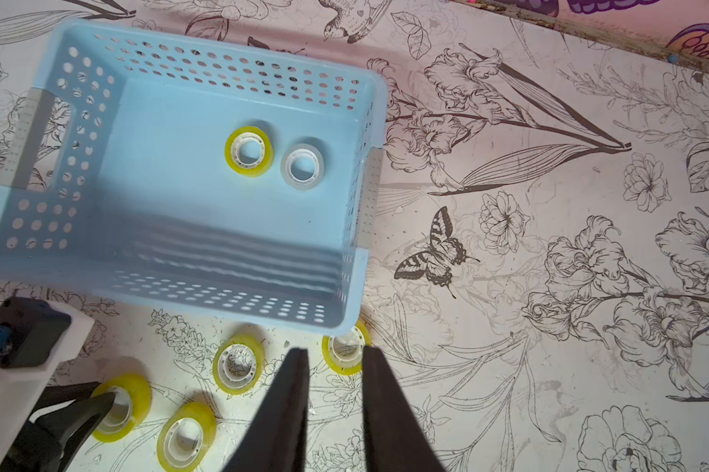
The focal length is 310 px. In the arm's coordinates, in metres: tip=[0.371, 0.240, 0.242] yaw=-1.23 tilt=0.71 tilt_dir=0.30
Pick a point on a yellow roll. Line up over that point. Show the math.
Yellow roll: at (233, 378)
Spot straight below the gripper: (330, 308)
Offset right in the picture ~ -0.090 m
Offset up in the picture ~ -0.063 m
Picture right, in the arm's axes = (cos(yaw), sin(yaw)) = (cos(-1.23), sin(-1.23)) = (0.334, -0.942)
Picture up, in the arm's axes = (-sin(yaw), cos(yaw)) = (0.942, 0.334)
Move = offset right * picture right + offset up * picture up = -0.090 * (0.334, -0.942) + (-0.063) * (0.942, 0.334) = (-0.089, 0.064) m
New position = tip + move = (0.371, 0.240) + (-0.089, 0.064) = (0.282, 0.304) m
Distance to move = sqrt((-0.089)**2 + 0.064**2) = 0.110 m
Lined up before moving (within 0.02 m)? 0.110 >= 0.02, so no
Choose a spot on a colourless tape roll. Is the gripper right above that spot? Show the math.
Colourless tape roll: at (303, 160)
Spot straight below the gripper: (330, 308)
Offset right in the picture ~ -0.031 m
Offset up in the picture ~ 0.141 m
Picture right, in the arm's axes = (cos(yaw), sin(yaw)) = (cos(-1.23), sin(-1.23)) = (0.334, -0.942)
Picture up, in the arm's axes = (-sin(yaw), cos(yaw)) = (0.942, 0.334)
Move = offset right * picture right + offset up * picture up = -0.031 * (0.334, -0.942) + 0.141 * (0.942, 0.334) = (0.122, 0.076) m
New position = tip + move = (0.371, 0.240) + (0.122, 0.076) = (0.493, 0.316) m
Distance to move = sqrt(0.122**2 + 0.076**2) = 0.144 m
Lined up (within 0.02 m)? 0.144 >= 0.02, so no
